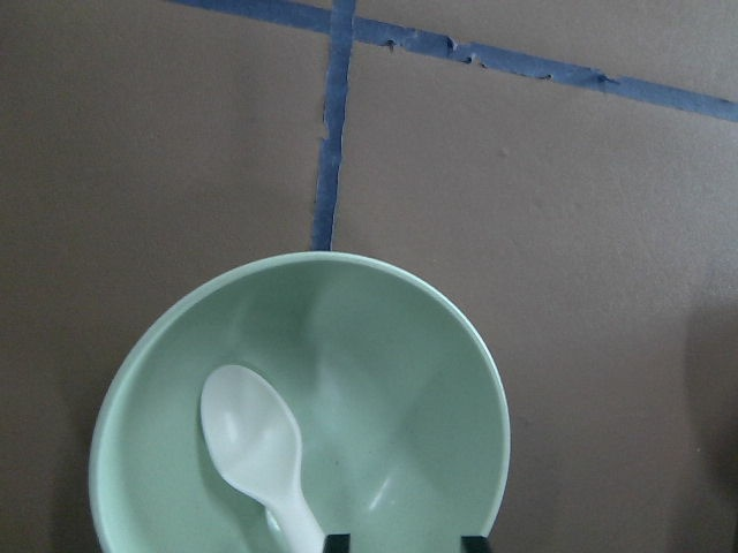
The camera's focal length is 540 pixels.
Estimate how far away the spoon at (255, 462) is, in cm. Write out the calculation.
Physical size ≈ 3.1 cm
Opposite edges: (219, 472), (301, 451)
Apparent size = √((301 - 219)² + (472 - 451)²) = 85 px
Depth = focal length × physical size / apparent size = 540 × 3.1 / 85 = 19.7 cm
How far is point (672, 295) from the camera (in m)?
0.272
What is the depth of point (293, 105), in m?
0.217
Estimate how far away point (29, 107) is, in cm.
19.2
